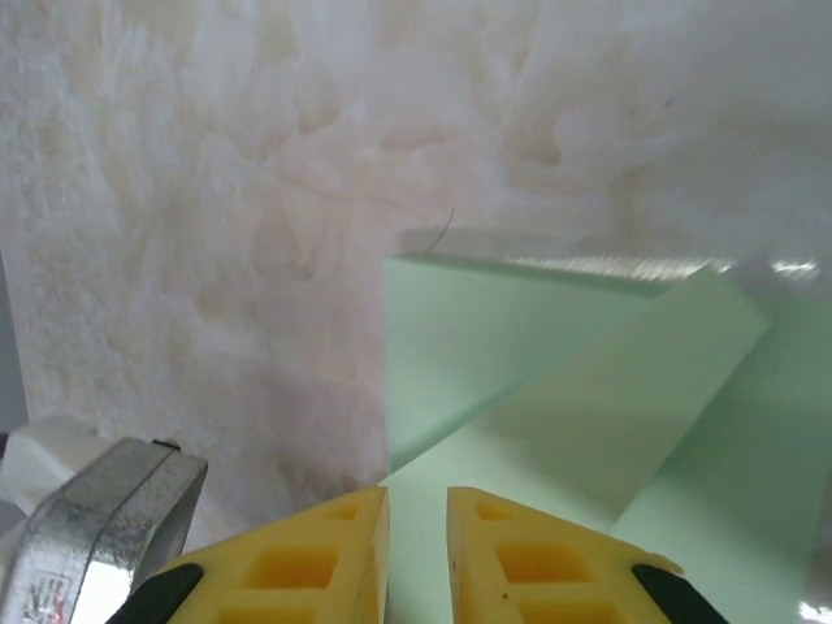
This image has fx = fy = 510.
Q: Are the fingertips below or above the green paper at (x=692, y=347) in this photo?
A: below
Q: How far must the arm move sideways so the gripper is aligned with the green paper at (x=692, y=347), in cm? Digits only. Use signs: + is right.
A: +4.7
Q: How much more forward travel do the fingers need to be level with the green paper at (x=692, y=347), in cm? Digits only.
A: 0.8
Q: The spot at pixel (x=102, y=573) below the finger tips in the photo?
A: yes
